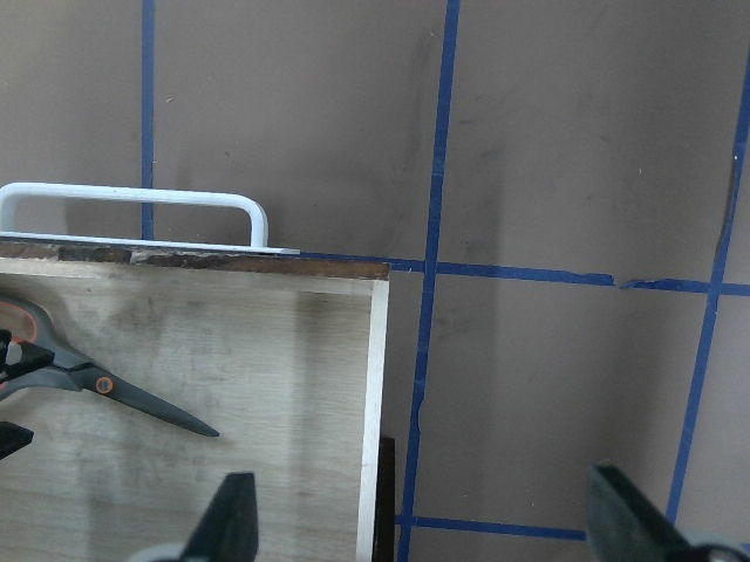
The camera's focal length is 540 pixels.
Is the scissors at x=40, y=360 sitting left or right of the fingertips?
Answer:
left
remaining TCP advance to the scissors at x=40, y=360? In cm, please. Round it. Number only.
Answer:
16
